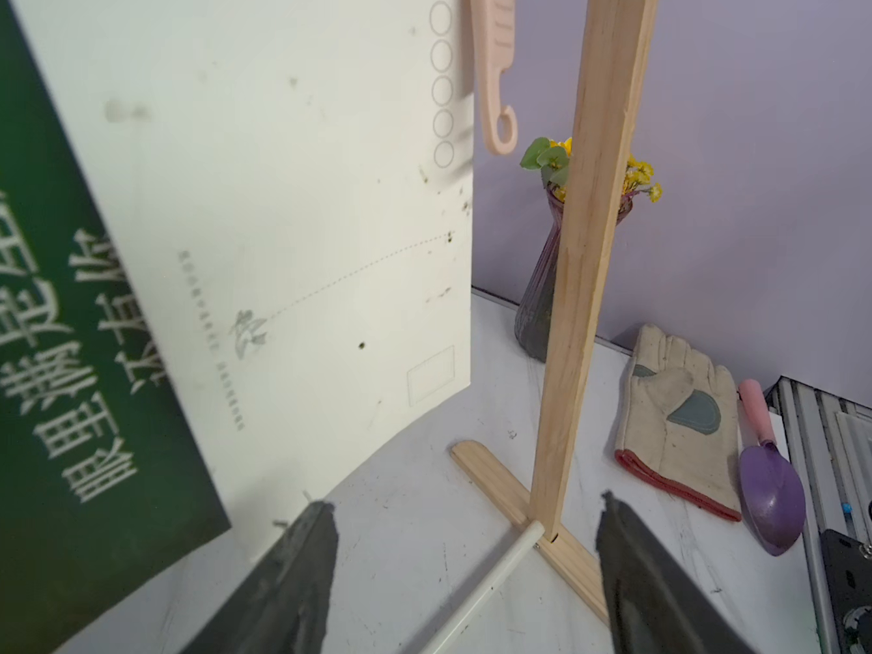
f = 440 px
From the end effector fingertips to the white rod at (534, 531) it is 346 millimeters.
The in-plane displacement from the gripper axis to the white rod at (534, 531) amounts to 54 millimeters to the right and 282 millimeters down.
